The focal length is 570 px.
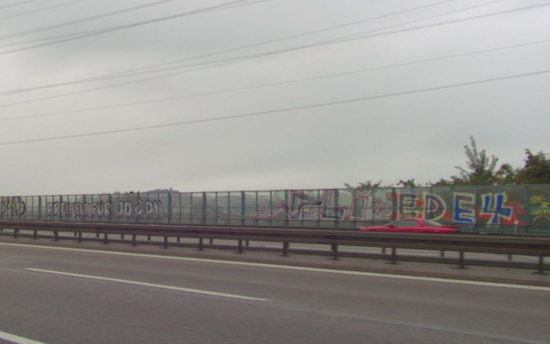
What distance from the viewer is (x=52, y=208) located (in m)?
50.8

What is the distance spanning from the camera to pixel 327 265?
492 inches

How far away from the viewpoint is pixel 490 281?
34.8 feet

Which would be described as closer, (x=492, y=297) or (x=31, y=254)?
(x=492, y=297)

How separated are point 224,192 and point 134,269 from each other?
28481 millimetres

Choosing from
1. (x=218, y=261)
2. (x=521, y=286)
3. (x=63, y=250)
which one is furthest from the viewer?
(x=63, y=250)

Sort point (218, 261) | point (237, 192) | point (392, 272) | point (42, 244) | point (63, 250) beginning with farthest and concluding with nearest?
point (237, 192) > point (42, 244) > point (63, 250) > point (218, 261) > point (392, 272)

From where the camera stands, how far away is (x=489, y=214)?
103 ft

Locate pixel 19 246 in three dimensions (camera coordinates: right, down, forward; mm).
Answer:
(-8529, 2425, 17938)

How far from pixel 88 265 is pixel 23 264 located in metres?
1.65

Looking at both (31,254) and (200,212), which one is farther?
(200,212)

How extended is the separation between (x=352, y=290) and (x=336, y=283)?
76cm

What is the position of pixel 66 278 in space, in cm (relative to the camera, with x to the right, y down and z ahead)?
(-389, 195, 1017)

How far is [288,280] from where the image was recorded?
10.5 metres

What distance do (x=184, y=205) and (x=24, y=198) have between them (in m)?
21.2

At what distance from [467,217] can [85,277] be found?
25284 mm

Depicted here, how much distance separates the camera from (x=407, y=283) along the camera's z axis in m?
10.5

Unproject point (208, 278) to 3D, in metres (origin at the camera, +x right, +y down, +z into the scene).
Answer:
(-1.24, 1.92, 10.44)

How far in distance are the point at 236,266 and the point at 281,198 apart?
2494cm

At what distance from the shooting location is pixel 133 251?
15674 mm

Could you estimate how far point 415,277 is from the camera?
1112 cm

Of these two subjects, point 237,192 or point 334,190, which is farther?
point 237,192

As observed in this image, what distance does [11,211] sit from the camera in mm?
54355
